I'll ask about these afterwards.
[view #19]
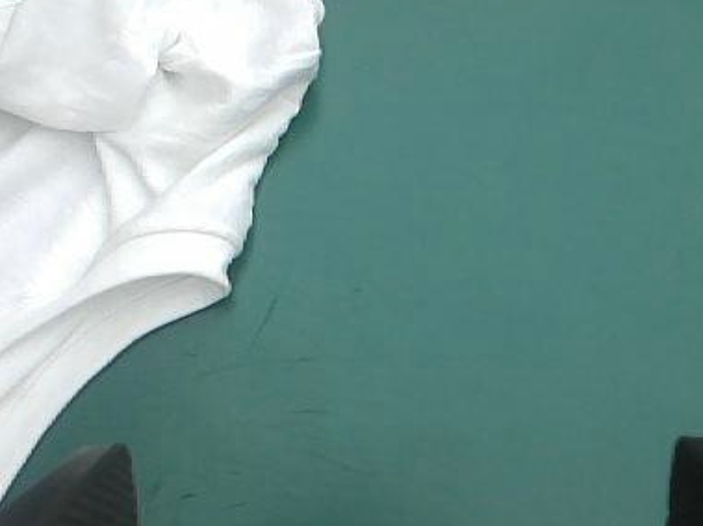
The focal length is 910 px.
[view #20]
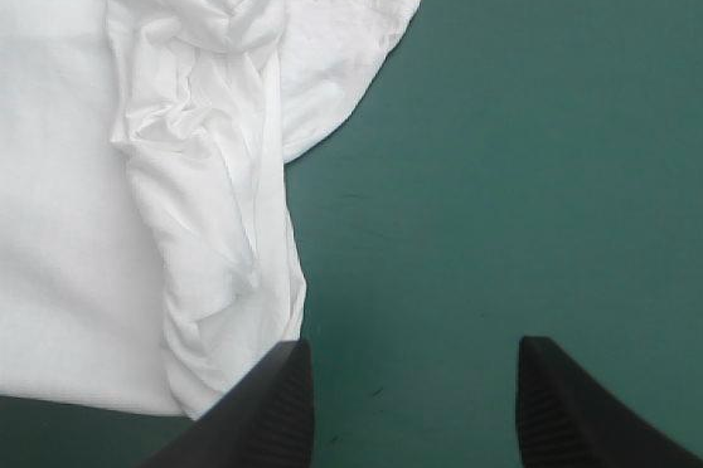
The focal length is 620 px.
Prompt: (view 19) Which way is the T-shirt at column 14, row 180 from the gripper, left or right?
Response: Left

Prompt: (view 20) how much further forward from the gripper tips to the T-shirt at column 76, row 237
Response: 18.2 cm

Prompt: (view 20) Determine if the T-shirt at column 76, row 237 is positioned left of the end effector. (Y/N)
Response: Y

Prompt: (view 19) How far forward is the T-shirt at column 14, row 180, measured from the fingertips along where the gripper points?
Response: 27.2 cm

